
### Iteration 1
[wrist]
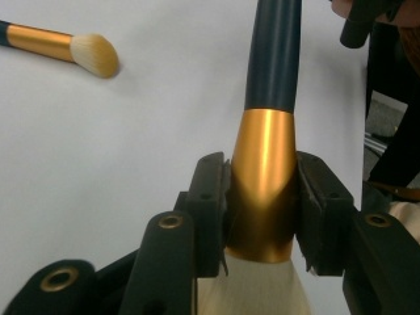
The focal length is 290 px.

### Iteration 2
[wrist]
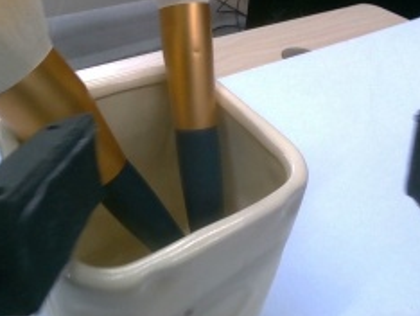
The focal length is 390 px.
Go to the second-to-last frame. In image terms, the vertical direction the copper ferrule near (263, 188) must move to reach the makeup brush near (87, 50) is up.
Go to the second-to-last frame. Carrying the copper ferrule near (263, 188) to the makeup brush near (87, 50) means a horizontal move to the left in the frame.
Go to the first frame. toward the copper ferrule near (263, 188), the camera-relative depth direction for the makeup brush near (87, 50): closer
